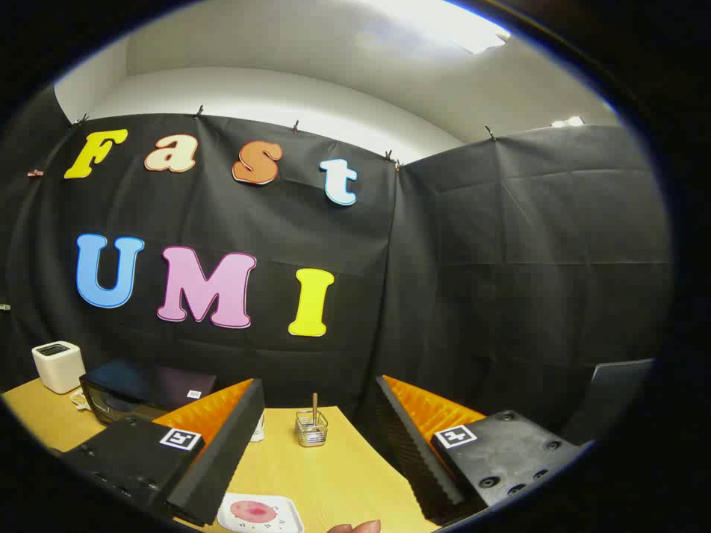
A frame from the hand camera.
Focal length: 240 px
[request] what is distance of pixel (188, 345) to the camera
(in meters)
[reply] 0.691m.
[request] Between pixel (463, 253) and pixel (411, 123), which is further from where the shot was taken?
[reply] Pixel (411, 123).
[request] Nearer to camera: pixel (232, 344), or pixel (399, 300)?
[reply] Pixel (232, 344).
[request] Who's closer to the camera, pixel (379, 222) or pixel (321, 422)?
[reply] Pixel (321, 422).
